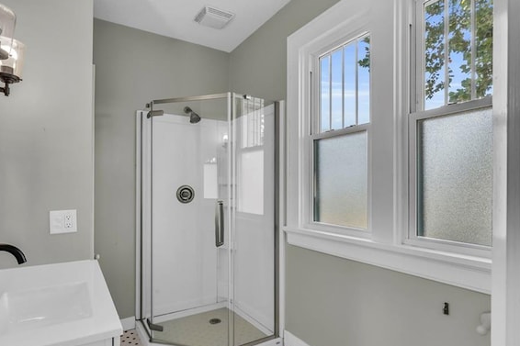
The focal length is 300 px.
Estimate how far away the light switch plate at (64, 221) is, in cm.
173.2
